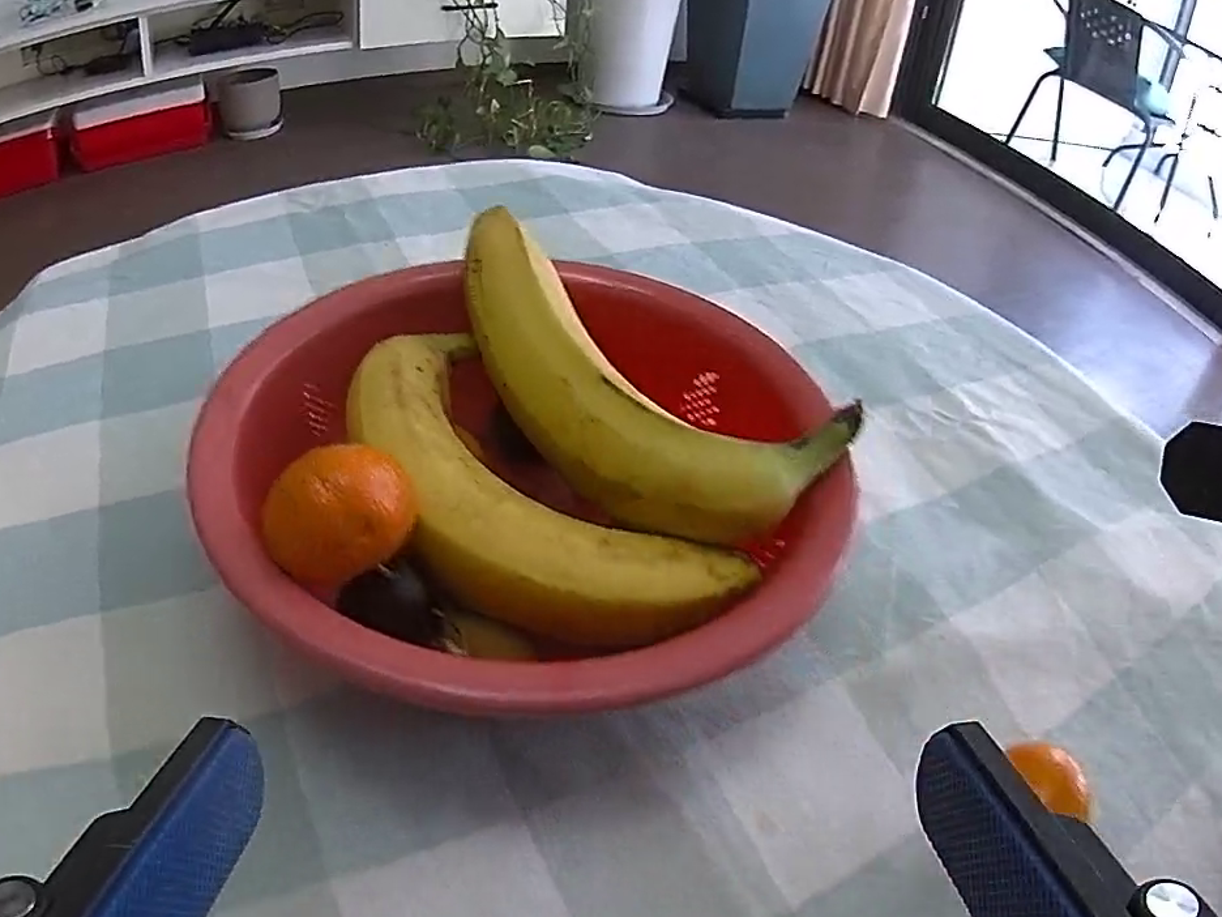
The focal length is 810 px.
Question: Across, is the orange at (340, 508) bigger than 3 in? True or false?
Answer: False.

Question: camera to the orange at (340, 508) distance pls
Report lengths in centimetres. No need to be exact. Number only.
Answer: 18

